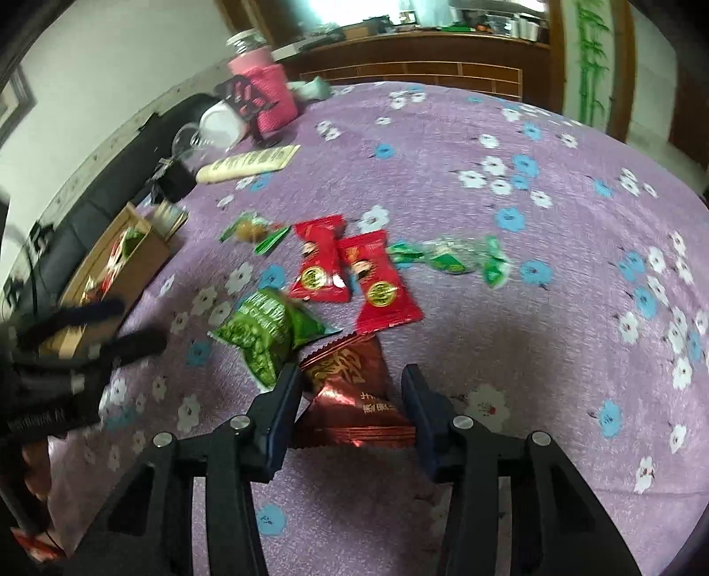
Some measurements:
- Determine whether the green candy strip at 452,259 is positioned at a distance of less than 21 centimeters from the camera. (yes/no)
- Yes.
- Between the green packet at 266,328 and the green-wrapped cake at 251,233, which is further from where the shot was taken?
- The green-wrapped cake, it's more distant.
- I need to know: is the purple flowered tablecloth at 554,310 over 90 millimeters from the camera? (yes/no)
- Yes.
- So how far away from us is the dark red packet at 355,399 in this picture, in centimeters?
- Around 9.2 centimeters.
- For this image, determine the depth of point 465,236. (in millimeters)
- Maybe 162 millimeters.
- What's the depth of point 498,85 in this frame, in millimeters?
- Roughly 574 millimeters.
